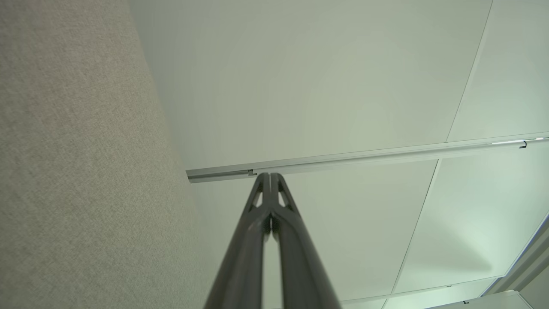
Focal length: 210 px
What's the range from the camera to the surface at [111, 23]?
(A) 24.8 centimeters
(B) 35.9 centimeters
A
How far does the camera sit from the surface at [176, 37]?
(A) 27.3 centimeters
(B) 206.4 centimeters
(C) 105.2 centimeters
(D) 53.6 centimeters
D
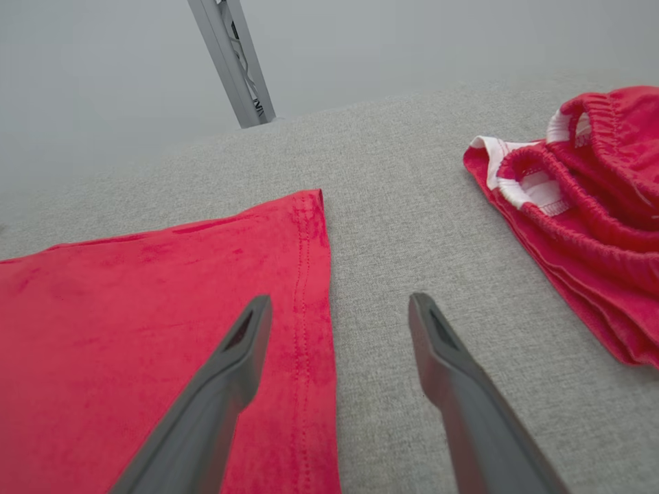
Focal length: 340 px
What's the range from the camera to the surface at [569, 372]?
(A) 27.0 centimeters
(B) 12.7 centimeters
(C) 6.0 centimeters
B
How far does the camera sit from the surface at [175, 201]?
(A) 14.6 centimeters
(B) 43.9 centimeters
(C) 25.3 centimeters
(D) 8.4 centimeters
C
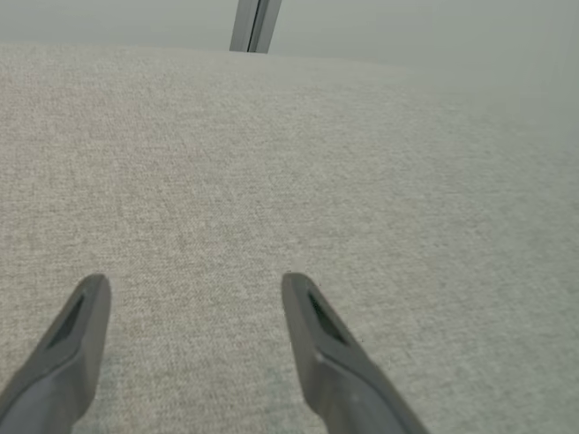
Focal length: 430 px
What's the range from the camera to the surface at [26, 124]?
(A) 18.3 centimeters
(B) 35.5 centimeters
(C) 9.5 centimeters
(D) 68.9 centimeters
A
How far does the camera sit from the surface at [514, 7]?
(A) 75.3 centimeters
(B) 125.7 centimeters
A
